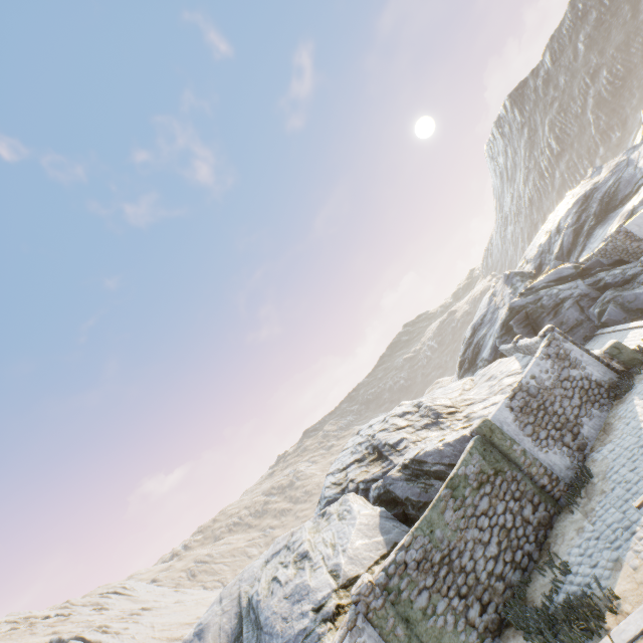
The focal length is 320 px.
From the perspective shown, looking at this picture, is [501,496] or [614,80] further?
[614,80]

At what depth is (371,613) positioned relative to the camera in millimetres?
8320

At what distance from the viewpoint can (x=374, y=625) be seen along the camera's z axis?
27.0ft

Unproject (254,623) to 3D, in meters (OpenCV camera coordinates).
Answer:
(-2.26, 10.23, 10.90)

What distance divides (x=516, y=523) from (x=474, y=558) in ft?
5.74

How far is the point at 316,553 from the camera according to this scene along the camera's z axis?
38.5 feet

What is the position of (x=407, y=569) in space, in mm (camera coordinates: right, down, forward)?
(2378, 6855, 8898)

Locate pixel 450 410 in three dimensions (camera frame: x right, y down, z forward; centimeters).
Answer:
(767, 528, 1911)

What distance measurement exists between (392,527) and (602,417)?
875 cm

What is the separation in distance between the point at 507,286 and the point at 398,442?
63.9 ft

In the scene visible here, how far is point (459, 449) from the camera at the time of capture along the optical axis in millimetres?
12781

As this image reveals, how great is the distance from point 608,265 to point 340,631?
25.2 m

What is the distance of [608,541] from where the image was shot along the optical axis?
769 centimetres

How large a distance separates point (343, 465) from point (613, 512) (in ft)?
49.3

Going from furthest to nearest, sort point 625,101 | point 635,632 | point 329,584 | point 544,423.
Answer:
point 625,101 → point 544,423 → point 329,584 → point 635,632

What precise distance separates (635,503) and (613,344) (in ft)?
30.1

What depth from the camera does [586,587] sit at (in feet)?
23.9

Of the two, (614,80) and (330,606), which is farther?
(614,80)

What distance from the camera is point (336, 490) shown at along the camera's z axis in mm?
18078

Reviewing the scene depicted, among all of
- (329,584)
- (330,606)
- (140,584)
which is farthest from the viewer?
(140,584)

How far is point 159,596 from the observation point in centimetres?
5506

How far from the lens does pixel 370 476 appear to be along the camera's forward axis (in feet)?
55.5

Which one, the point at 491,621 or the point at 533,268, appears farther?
the point at 533,268
